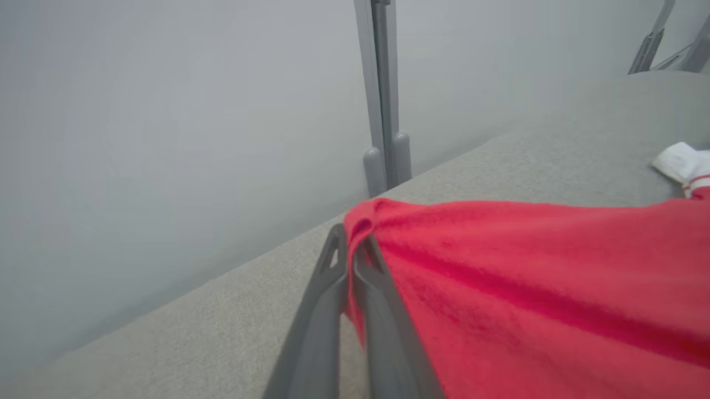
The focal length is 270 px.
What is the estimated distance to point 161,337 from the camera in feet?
0.620

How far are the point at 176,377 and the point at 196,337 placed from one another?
0.085ft

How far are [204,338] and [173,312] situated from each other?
46 mm

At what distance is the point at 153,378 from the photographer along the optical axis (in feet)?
0.544

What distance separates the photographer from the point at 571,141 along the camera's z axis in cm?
27.4

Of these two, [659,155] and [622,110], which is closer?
[659,155]

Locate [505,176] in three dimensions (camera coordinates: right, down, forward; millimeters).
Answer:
(139, -34, 250)

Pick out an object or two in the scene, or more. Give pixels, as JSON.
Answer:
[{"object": "red cloth", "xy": [498, 288]}]

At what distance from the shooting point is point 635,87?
347 mm

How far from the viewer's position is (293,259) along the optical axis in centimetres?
22.2

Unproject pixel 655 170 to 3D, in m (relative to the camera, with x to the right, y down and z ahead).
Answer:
(0.260, -0.037, 0.223)

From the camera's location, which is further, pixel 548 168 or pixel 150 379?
pixel 548 168

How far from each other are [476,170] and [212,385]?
0.270 m

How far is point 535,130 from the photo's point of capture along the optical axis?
30.2 centimetres

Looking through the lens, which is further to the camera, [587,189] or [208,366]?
[587,189]

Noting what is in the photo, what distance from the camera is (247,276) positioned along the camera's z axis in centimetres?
21.9

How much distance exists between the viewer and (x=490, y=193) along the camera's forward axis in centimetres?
23.5

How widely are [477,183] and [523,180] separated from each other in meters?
0.039
